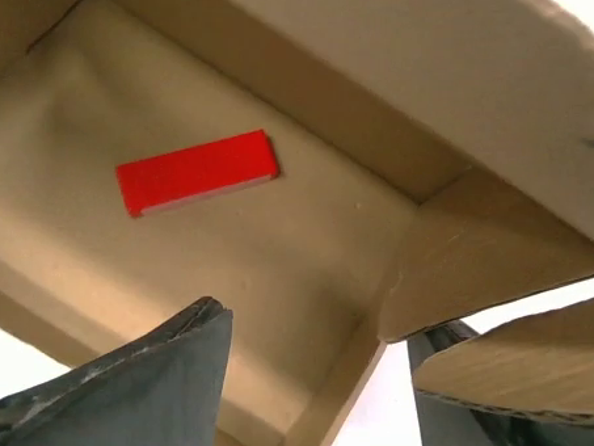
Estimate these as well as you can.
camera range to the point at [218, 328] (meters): 0.14
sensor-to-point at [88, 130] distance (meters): 0.31
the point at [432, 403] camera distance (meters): 0.11
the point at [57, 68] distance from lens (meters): 0.31
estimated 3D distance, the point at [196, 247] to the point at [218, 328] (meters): 0.17
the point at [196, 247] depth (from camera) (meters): 0.30
